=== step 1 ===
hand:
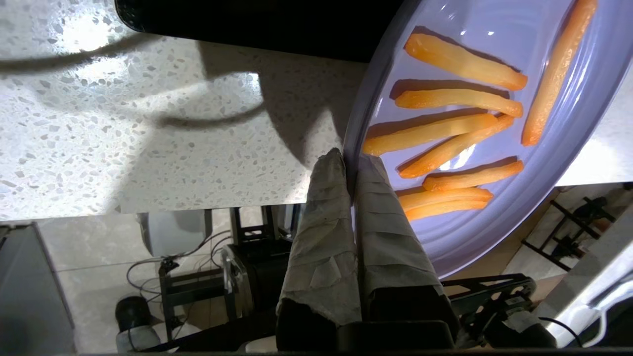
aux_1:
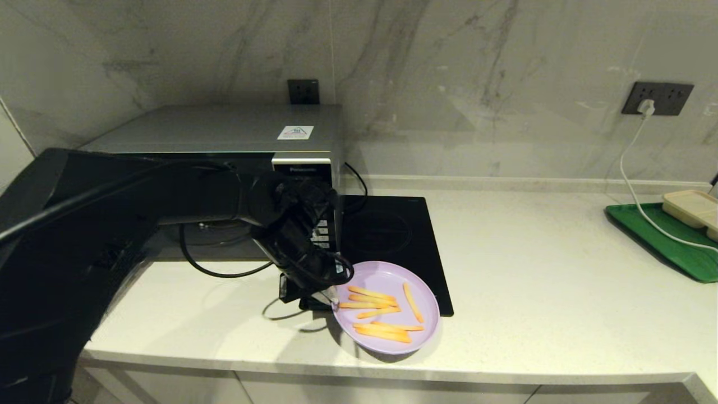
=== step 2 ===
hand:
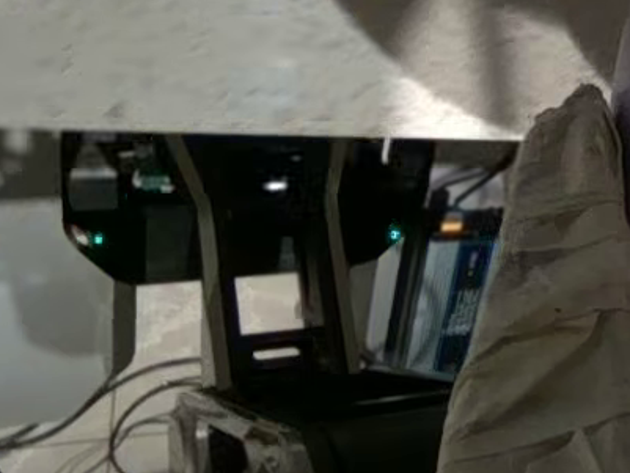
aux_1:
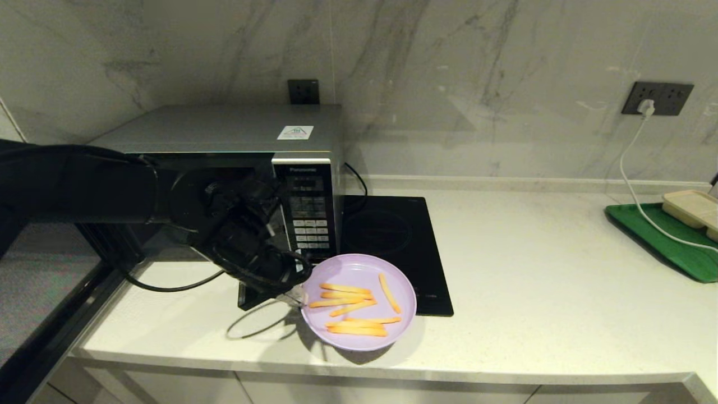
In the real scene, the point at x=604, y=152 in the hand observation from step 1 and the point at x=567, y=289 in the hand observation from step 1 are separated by 14 inches, point to point.
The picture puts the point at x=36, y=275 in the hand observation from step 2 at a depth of 37 inches.
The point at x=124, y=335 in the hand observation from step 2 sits 40 inches from the camera.
